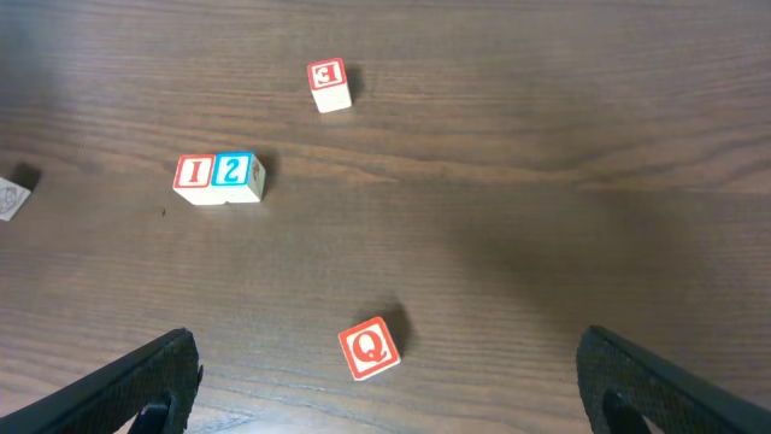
i need the depth for the pale block at (239, 170)
Measure in centimeters.
Approx. 29.8 centimetres
Test: the pale block at (239, 170) width greater than 2 centimetres? True or false?
True
How wide is the cube at (328, 78), for grasping purposes? Measure in centimeters.
Approx. 3.1 centimetres
